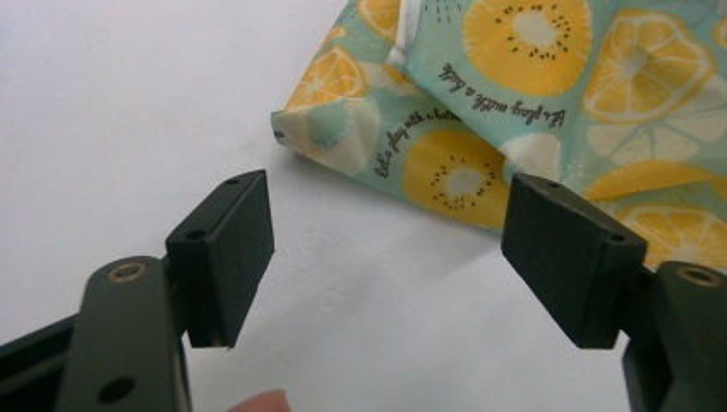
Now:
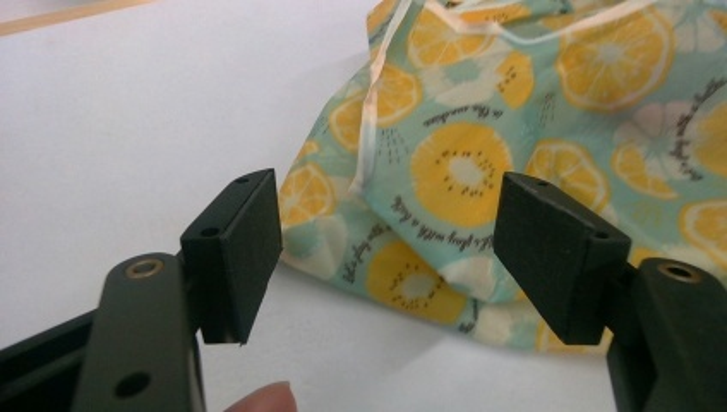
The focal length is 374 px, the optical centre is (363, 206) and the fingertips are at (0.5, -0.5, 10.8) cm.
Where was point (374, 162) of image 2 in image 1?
[419, 21]
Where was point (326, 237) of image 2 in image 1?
[356, 122]
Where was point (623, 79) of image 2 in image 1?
out of view
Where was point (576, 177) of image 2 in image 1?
[669, 51]
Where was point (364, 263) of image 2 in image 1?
[400, 153]
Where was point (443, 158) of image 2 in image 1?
[505, 15]
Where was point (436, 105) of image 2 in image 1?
out of view
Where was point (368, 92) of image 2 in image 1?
out of view
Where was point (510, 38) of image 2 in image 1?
out of view
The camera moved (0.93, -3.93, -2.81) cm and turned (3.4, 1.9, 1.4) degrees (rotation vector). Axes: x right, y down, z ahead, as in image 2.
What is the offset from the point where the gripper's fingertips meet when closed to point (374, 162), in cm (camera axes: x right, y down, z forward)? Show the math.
Match in image 1: (419, 21)
Lens distortion: small
Corrected for the turn = (419, 21) rotated by (-3.4, -1.9, -1.4) degrees = (401, 47)
Shift in y = 47 - 162 = -115 px
Pixels from centre = 47 - 206 = -159 px
Depth = (focal length * move down - pixels from centre * move ahead) / shift = (374 * (-3.93) - (-159) * (-2.81)) / (-115) = (-1469.82 - 446.79) / (-115) = -1916.61 / (-115) = 16.7 cm
Right of the camera = (x - centre x) * depth / focal length = (374 - 363) * 16.7 / 374 = 0.5 cm
Down from the camera = (y - centre y) * depth / focal length = (162 - 206) * 16.7 / 374 = -2.0 cm
From the fingertips = (right, down, depth) - fingertips = (0.5, -2.0, 16.7) - (0.5, -0.5, 10.8) = (0.0, -1.5, 5.9) cm
Is that point where the fingertips would close? no
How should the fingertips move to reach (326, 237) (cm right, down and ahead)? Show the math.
Match in image 1: (356, 122)
Lens distortion: small
Corrected for the turn = (356, 122) rotated by (-3.4, -1.9, -1.4) degrees = (342, 145)
Shift in y = 145 - 237 = -92 px
Pixels from centre = 145 - 206 = -61 px
Depth = (focal length * move down - pixels from centre * move ahead) / shift = (374 * (-3.93) - (-61) * (-2.81)) / (-92) = (-1469.82 - 171.41) / (-92) = -1641.23 / (-92) = 17.8 cm
Right of the camera = (x - centre x) * depth / focal length = (326 - 363) * 17.8 / 374 = -1.8 cm
Down from the camera = (y - centre y) * depth / focal length = (237 - 206) * 17.8 / 374 = 1.5 cm
From the fingertips = (right, down, depth) - fingertips = (-1.8, 1.5, 17.8) - (0.5, -0.5, 10.8) = (-2.3, 2.0, 7.0) cm
Is that point where the fingertips would close? no
